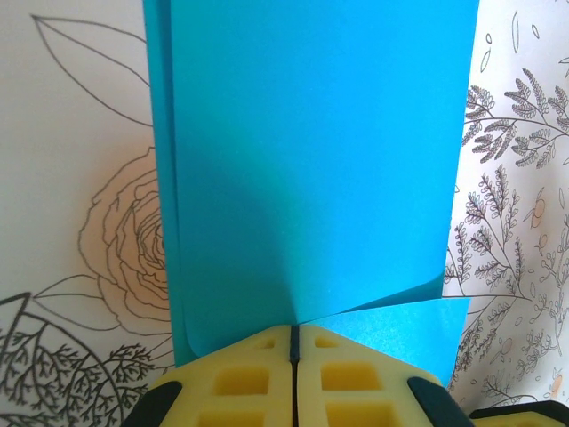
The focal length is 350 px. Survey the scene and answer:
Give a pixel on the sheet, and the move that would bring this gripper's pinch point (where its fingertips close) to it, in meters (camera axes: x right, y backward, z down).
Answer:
(311, 178), offset (0.004, 0.007, -0.043)

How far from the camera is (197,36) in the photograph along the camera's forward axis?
0.067 meters

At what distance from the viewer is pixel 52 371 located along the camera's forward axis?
0.065m

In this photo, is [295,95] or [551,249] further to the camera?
[551,249]

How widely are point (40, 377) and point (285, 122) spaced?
7.1cm

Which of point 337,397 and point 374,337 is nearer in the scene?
point 337,397

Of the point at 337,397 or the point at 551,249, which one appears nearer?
the point at 337,397

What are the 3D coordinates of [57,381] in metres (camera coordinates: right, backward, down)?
(-0.044, -0.066, 0.032)

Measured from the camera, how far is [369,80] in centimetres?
9.1

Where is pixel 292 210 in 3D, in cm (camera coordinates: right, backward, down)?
(0.1, -8.6, -0.1)

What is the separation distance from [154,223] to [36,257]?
0.020m

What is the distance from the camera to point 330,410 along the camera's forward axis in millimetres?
56

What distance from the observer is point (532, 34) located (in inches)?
4.99

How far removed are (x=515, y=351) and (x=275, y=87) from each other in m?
0.185

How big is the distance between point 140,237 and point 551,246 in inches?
7.69

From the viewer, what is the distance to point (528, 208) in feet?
0.501

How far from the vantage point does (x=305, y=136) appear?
8.4cm

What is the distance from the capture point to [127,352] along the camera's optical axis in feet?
0.237
